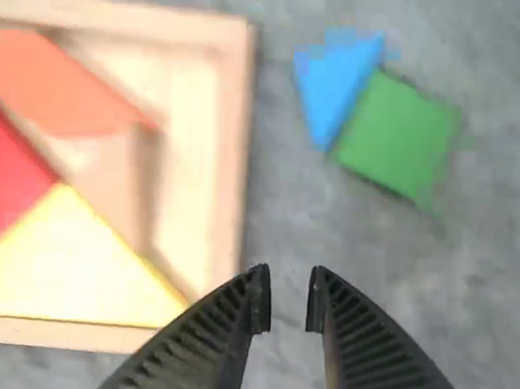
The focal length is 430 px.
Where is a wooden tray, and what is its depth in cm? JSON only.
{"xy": [178, 62], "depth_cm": 15.7}
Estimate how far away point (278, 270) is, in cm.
17.1
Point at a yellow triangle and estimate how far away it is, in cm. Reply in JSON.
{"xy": [60, 266], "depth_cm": 15.6}
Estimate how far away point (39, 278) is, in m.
0.155
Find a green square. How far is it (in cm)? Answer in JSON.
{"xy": [394, 141], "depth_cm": 16.0}
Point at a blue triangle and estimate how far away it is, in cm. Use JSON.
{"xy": [333, 71], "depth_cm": 15.6}
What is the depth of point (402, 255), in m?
0.174
